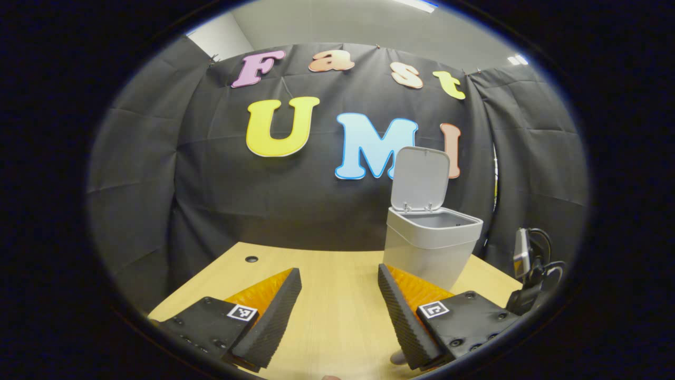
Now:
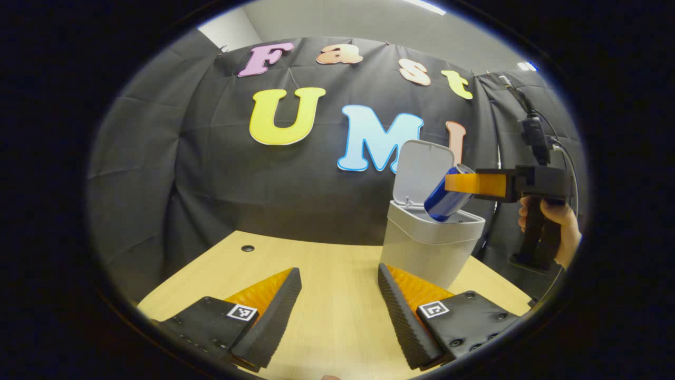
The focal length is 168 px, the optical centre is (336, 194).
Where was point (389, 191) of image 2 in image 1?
[388, 198]
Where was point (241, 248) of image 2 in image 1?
[245, 259]
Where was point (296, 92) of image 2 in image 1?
[290, 102]
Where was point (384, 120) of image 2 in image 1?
[379, 126]
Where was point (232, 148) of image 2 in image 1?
[230, 160]
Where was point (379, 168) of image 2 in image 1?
[377, 175]
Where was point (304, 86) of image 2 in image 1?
[297, 96]
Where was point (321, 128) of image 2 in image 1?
[317, 138]
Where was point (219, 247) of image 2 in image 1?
[223, 259]
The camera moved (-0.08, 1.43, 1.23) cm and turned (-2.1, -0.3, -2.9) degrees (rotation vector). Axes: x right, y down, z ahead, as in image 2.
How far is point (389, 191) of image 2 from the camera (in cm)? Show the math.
In image 1: (388, 198)
Lens distortion: small
Without the rotation = (388, 198) rotated by (2.1, 0.3, 2.9) degrees = (389, 194)
Shift in y = 194 − 191 = 3 px, too small to triangulate
Estimated depth ≈ 75.4 cm
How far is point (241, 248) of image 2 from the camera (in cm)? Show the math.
In image 1: (245, 259)
Lens distortion: too large to triangulate
Estimated depth ≈ 60.8 cm
